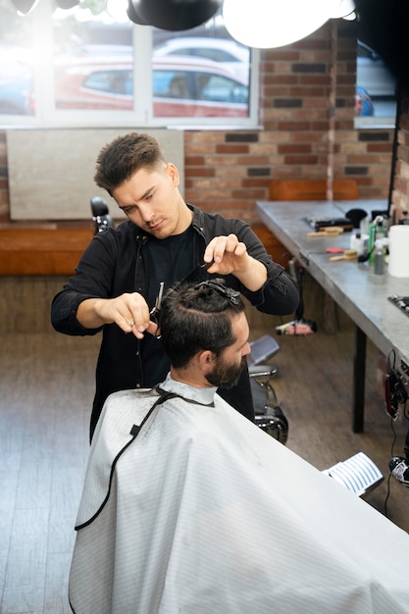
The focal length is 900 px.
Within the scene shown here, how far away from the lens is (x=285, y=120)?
19.0 feet

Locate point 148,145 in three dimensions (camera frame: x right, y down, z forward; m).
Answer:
(-0.13, -0.39, 2.15)

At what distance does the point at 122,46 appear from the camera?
5.64m

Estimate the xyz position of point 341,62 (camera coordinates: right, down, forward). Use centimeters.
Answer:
(81, -145, 530)

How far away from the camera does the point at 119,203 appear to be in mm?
2182

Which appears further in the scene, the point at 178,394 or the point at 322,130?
the point at 322,130

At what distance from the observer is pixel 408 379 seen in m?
2.73

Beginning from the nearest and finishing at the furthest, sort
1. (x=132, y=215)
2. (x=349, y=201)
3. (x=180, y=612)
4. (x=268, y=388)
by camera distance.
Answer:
(x=180, y=612)
(x=132, y=215)
(x=268, y=388)
(x=349, y=201)

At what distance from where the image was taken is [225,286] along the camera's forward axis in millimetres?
2031

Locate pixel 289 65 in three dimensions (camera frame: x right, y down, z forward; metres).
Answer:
(0.54, -1.53, 5.69)

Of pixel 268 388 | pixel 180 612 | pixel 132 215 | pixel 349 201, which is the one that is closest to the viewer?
pixel 180 612

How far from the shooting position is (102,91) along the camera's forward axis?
5.74 metres

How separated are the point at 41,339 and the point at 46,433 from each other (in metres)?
1.39

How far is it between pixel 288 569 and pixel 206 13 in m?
2.00

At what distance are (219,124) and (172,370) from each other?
3965mm

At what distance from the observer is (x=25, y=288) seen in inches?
217

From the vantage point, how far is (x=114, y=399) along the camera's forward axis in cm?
216

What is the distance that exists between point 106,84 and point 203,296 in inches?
159

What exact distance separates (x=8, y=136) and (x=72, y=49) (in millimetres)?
685

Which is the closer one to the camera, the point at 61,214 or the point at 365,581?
the point at 365,581

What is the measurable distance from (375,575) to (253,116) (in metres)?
4.36

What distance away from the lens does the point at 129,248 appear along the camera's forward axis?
2287 millimetres

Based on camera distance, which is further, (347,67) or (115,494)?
(347,67)
